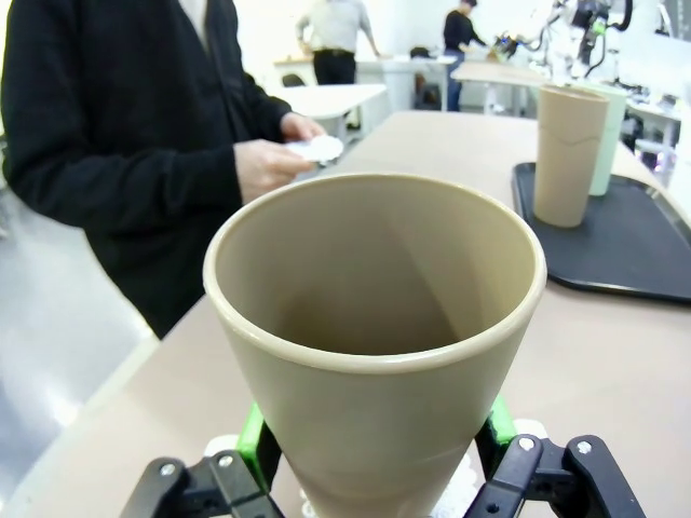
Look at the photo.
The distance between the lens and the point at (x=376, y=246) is 4.9 in.
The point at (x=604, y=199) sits 19.3 in from the camera.
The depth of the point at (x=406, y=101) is 170.6 in.
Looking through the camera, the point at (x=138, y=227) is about 17.3 in away.
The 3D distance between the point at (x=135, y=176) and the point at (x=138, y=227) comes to 2.6 in.
